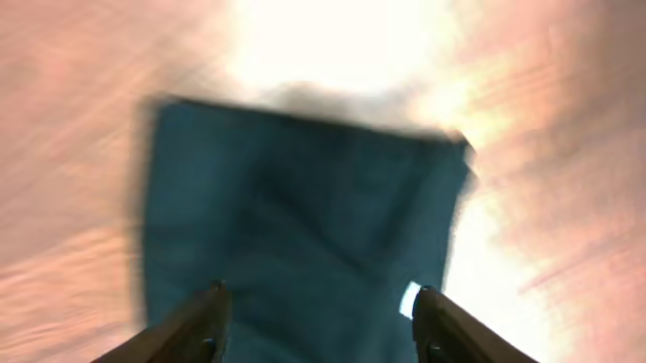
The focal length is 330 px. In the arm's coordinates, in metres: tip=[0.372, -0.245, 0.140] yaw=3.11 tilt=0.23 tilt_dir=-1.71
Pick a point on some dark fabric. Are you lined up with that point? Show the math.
Dark fabric: pixel (299, 208)
Spot straight below the gripper: (318, 182)
Offset right in the picture ≈ -0.014 m
Offset up in the picture ≈ -0.019 m
Picture right, in the arm's axes = (cos(yaw), sin(yaw)) = (cos(3.11), sin(3.11)) = (-1.000, 0.032)
Picture up, in the arm's axes = (-sin(yaw), cos(yaw)) = (-0.032, -1.000)
Move = offset right · picture right + offset up · picture up = -0.014 · (-1.000, 0.032) + (-0.019) · (-0.032, -1.000) = (0.015, 0.019) m
Goal = tip + move = (0.372, -0.245) + (0.015, 0.019) = (0.387, -0.226) m
Distance to move = √(0.015² + 0.019²) = 0.024 m
Lined up (within 0.02 m)? 0.024 ≥ 0.02, so no
